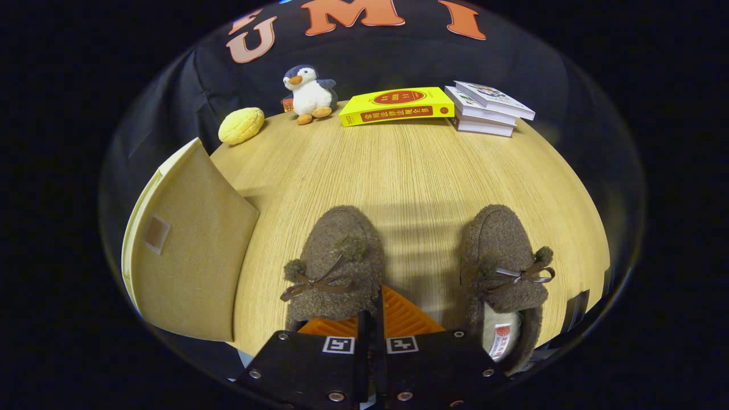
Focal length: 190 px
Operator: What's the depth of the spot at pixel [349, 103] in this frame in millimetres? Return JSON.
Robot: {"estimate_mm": 432}
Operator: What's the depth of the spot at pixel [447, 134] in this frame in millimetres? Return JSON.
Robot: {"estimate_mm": 356}
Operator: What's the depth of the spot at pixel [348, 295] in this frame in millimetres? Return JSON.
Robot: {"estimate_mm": 108}
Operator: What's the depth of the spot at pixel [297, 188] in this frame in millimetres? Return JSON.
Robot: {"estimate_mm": 305}
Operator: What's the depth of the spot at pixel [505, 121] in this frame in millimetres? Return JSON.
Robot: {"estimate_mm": 307}
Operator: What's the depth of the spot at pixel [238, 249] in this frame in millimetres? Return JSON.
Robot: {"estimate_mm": 218}
